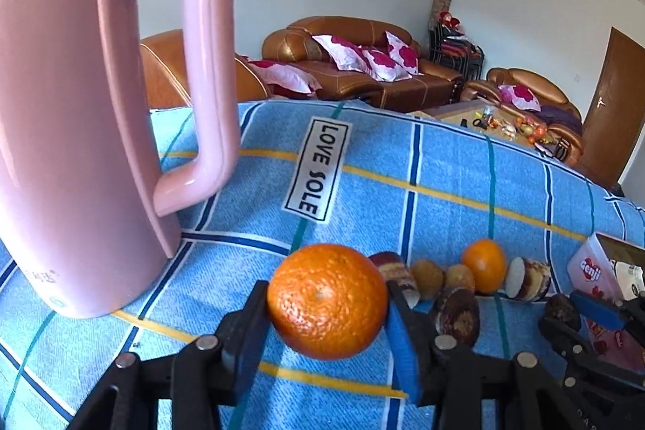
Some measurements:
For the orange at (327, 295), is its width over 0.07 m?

no

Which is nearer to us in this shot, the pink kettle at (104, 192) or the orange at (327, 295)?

the orange

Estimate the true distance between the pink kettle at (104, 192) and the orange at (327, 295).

roughly 123 mm

